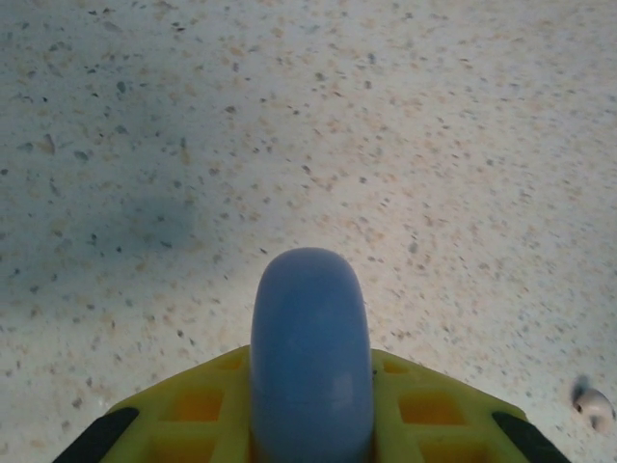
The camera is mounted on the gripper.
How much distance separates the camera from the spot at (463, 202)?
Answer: Around 18 cm
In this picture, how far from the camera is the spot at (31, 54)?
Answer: Around 11 cm
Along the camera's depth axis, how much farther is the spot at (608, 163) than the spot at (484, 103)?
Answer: Around 4 cm
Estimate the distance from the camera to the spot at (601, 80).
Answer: Around 22 cm
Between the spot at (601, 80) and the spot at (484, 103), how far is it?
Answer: Around 10 cm
